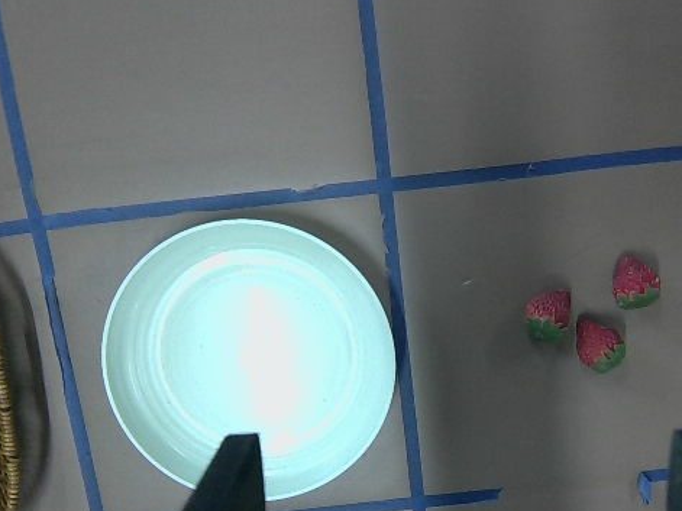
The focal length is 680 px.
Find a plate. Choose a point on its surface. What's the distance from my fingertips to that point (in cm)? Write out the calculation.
Where the fingertips would meet: at (464, 450), depth ≈ 15.9 cm
Plate: at (245, 327), depth ≈ 46.9 cm
Ahead = object depth − fingertip depth = 46.9 − 15.9 = 31.0 cm
Right of the fingertips ≈ -12.9 cm
Down from the fingertips ≈ -1.0 cm
Distance = √(ahead² + right² + down²) = √(31.0² + (-12.9)² + (-1.0)²) = 33.6 cm
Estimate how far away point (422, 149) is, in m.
0.45
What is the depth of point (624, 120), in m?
0.45
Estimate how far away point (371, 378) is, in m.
0.47
